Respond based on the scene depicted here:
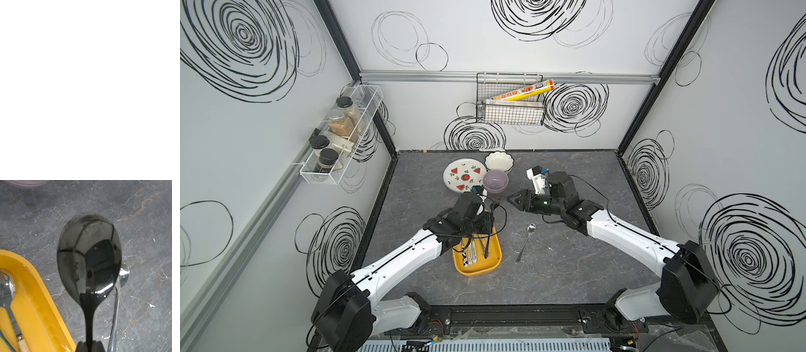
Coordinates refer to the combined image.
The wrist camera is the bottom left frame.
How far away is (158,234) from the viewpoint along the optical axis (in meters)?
0.38

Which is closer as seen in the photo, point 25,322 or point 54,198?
point 25,322

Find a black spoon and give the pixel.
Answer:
(88, 257)

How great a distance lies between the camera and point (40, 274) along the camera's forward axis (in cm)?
24.0

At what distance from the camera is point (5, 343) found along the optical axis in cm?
19.7

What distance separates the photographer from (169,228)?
0.40 m

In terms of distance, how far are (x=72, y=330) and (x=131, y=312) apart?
0.12m

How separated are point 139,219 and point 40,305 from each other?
294mm

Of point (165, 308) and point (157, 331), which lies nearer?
point (157, 331)

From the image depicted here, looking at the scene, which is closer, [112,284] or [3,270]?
[112,284]

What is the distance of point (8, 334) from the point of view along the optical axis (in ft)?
0.67

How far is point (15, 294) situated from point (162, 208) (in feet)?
1.35

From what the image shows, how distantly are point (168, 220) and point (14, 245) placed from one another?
0.39 metres

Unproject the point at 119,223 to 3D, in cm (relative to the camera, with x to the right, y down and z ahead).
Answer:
(7.6, -9.0, 33.1)

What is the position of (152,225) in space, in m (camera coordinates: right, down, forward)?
(0.171, -0.096, 0.376)

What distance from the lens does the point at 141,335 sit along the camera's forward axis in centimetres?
29.6

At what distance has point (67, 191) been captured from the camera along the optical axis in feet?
0.95

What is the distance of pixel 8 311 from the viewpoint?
20.8 cm
